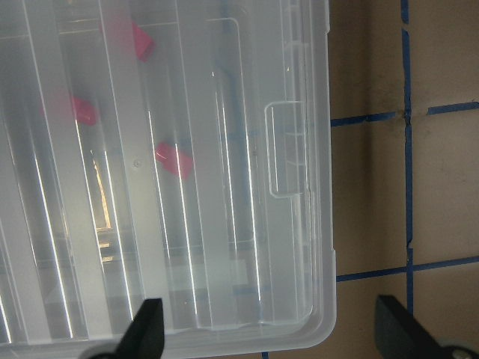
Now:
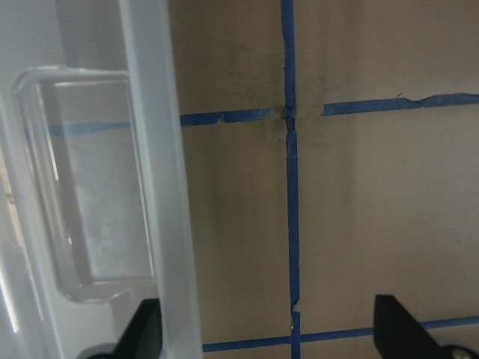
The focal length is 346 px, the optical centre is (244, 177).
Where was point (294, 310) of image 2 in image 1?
[409, 246]
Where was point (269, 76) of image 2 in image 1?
[395, 92]
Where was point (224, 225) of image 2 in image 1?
[364, 188]
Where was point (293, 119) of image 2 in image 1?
[409, 117]
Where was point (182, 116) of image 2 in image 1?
[341, 119]
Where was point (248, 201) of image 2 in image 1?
[380, 171]
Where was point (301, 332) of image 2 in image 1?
[413, 263]
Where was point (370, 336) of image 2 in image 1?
[460, 265]
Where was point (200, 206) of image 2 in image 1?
[351, 175]
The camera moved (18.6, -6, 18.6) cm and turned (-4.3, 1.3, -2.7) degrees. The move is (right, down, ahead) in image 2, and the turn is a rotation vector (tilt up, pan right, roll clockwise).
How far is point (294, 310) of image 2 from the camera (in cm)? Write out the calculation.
Same point in image 1: (409, 246)
Lens distortion: small
Corrected for the turn = (409, 246) rotated by (4.3, -1.3, 2.7) degrees = (395, 226)
Disparity in x = 395 - 294 = 101 px
Pixels from centre = 395 - 244 = 151 px
Depth = (focal length * move right - pixels from centre * move ahead) / disparity = (346 * 18.6 - 151 * 18.6) / 101 = (6435.6 - 2808.6) / 101 = 3627 / 101 = 35.9 cm
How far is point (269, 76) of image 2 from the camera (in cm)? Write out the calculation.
Same point in image 1: (395, 92)
Lens distortion: small
Corrected for the turn = (395, 92) rotated by (4.3, -1.3, 2.7) degrees = (393, 72)
Disparity in x = 393 - 269 = 124 px
Pixels from centre = 393 - 244 = 149 px
Depth = (focal length * move right - pixels from centre * move ahead) / disparity = (346 * 18.6 - 149 * 18.6) / 124 = (6435.6 - 2771.4) / 124 = 3664.2 / 124 = 29.5 cm
